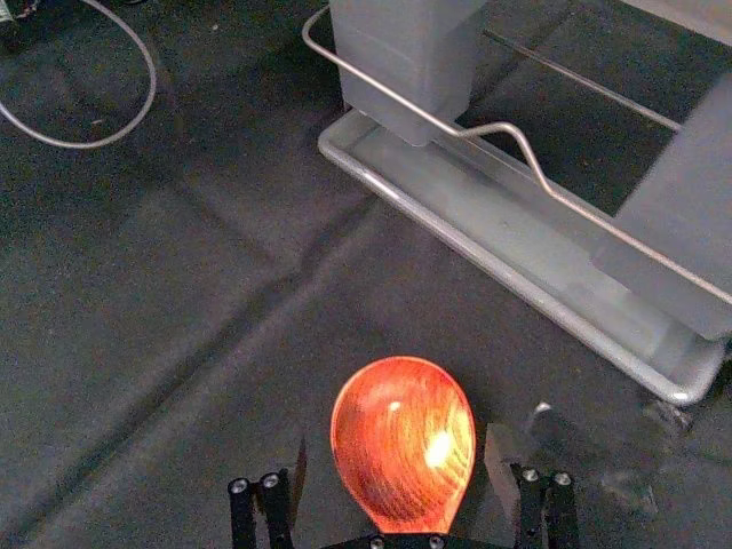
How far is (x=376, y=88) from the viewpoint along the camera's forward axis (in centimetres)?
21.5

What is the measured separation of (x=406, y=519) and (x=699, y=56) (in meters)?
0.361

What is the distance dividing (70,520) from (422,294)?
0.202 meters

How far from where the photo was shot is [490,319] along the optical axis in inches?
9.30

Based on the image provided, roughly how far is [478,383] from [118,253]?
21.8 centimetres

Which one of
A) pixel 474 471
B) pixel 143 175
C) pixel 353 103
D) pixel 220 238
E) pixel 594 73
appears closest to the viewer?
pixel 474 471

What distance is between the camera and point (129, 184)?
0.938ft

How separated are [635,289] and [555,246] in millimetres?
59

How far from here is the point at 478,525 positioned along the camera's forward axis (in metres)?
0.199

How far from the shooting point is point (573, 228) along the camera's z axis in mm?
248

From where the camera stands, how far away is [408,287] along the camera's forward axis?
24.7cm

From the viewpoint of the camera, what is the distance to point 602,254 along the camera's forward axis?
19.3 centimetres

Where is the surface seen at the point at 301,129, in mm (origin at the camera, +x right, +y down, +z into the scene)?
(-42, -97, 298)

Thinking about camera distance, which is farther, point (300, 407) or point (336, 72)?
point (336, 72)

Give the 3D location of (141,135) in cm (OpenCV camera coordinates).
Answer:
(-15.2, -9.5, 30.2)

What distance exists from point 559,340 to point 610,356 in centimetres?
2.4

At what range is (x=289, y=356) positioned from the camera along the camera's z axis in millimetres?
236

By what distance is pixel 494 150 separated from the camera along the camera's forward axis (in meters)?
0.262

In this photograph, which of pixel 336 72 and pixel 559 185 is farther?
pixel 336 72

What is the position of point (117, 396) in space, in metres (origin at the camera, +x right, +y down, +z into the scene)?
(-0.129, 0.063, 0.233)

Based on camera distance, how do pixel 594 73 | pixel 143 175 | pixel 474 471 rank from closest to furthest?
1. pixel 474 471
2. pixel 143 175
3. pixel 594 73

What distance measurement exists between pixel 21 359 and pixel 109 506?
9.8 cm

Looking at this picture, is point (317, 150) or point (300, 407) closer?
point (300, 407)
